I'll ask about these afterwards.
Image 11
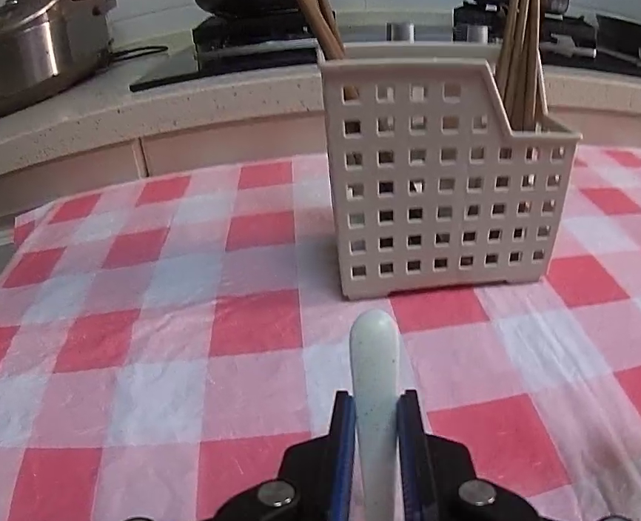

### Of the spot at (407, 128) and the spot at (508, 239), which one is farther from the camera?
The spot at (508, 239) is more distant.

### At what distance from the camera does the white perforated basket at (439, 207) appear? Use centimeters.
Approximately 25.5 cm.

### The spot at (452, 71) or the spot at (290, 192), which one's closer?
Should be the spot at (452, 71).

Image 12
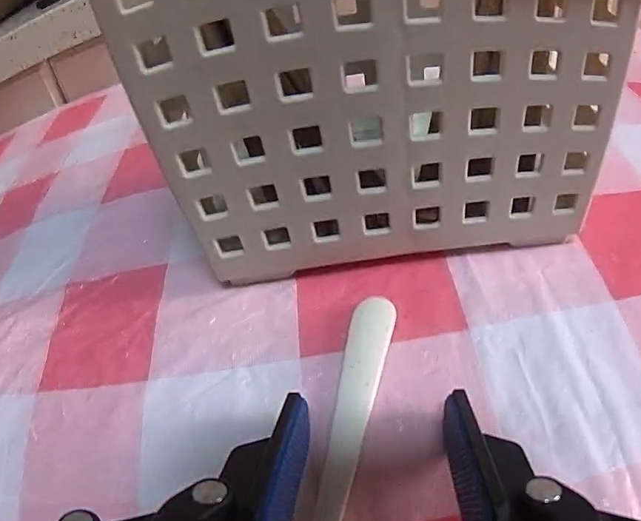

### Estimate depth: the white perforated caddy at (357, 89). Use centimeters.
The white perforated caddy at (357, 89) sits about 11.5 cm away.

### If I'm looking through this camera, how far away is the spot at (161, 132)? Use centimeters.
It's about 12.1 cm away.

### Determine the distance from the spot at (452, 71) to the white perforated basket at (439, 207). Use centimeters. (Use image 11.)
8.0 cm

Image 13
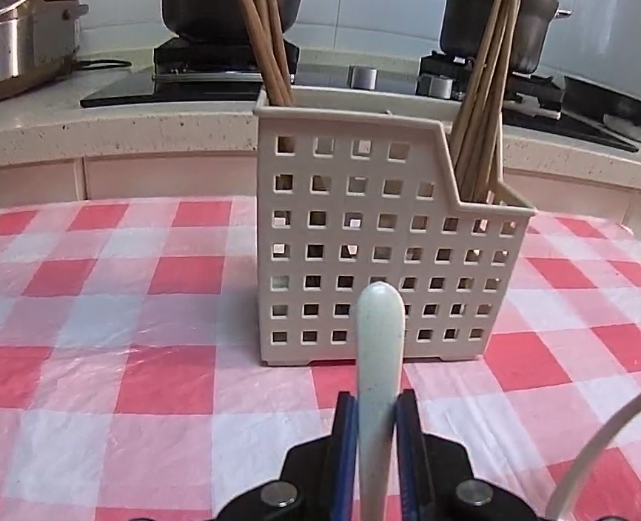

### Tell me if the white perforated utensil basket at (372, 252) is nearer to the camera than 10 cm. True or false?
False

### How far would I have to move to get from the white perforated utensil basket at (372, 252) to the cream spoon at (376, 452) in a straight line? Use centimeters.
12.7 cm

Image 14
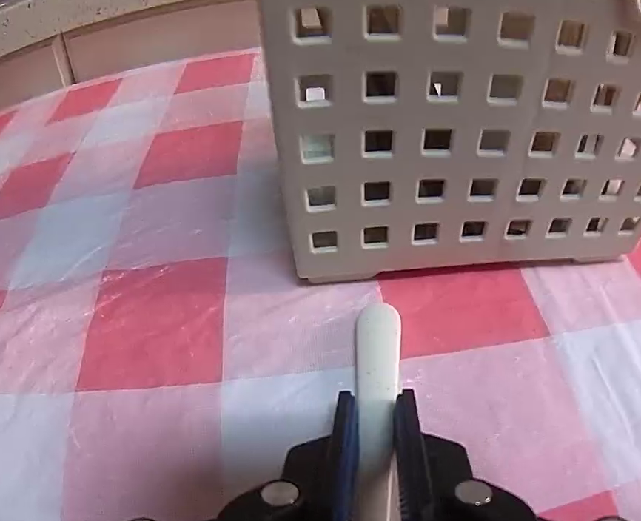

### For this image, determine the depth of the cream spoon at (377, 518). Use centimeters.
It's 10.2 cm away.

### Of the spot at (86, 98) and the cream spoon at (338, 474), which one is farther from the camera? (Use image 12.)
That would be the spot at (86, 98).

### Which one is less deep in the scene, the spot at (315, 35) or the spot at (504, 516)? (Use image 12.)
I'd say the spot at (504, 516).

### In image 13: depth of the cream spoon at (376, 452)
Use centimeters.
That's 11.5 cm.

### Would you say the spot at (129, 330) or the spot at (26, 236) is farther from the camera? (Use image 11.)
The spot at (26, 236) is farther.

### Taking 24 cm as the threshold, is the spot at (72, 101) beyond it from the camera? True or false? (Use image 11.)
True

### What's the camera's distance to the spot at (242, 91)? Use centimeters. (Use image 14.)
That's 29.3 cm.

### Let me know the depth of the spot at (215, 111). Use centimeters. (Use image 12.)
I'd say 11.8 cm.

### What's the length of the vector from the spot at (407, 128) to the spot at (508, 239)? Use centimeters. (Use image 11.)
approx 9.8 cm

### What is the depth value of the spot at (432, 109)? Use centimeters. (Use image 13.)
It's about 27.0 cm away.

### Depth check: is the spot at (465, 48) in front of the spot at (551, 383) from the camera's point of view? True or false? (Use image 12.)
True

